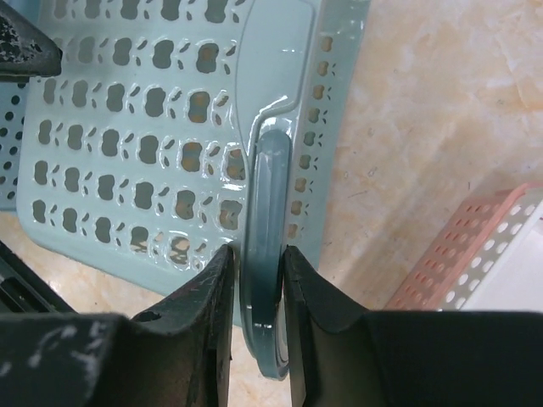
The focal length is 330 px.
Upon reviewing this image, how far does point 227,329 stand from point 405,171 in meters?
0.263

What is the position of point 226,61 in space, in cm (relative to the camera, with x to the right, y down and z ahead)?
(-2.1, -6.8, 15.6)

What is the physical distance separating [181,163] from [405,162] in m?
0.229

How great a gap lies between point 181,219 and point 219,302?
8.0 centimetres

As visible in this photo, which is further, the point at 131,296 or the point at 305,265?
the point at 131,296

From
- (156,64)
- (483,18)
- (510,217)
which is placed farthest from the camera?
(483,18)

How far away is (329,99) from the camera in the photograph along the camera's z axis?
0.314 m

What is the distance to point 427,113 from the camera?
0.312 metres

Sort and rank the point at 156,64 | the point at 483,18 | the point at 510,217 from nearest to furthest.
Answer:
the point at 156,64 < the point at 510,217 < the point at 483,18

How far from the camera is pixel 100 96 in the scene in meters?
0.176

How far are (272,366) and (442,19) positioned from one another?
0.337 meters

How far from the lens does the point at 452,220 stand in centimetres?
30.4

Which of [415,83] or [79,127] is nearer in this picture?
[79,127]

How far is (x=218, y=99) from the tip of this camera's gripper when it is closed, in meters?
0.075

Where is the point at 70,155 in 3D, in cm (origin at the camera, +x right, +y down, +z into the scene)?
(-11.1, -2.8, 18.2)

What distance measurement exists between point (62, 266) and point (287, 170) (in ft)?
1.077

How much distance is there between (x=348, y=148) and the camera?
31.9cm

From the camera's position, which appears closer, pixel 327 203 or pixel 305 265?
pixel 305 265

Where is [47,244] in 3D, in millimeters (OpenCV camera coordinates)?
(-128, 22, 188)

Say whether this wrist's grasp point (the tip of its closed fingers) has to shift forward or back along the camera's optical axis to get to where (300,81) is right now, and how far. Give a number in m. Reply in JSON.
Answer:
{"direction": "back", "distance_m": 0.025}

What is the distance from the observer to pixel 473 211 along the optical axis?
275 mm

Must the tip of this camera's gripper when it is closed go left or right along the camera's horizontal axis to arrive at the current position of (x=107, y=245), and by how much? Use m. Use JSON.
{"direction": "left", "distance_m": 0.084}

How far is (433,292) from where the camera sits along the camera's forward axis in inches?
9.68

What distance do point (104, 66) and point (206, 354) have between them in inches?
6.56

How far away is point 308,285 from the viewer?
0.097 metres

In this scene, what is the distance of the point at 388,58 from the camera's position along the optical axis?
0.313 m

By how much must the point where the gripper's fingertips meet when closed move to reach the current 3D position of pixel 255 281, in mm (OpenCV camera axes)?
(-2, 8, -23)
